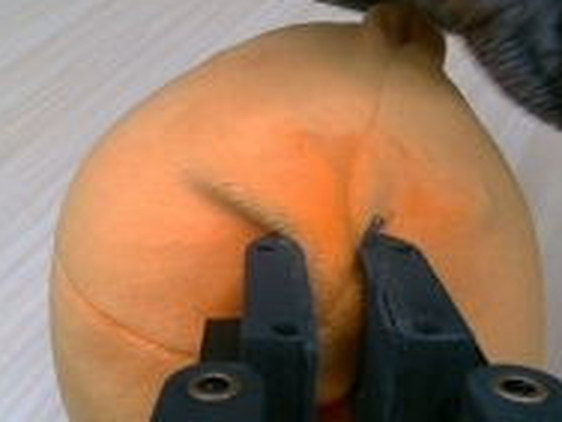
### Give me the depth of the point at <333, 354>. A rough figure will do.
10 centimetres

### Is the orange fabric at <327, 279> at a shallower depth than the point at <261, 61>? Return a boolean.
true

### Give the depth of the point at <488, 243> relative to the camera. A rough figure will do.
12 centimetres

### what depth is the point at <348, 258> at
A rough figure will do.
10 centimetres

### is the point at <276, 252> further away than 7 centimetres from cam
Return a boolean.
true

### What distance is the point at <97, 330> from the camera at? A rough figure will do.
11 centimetres

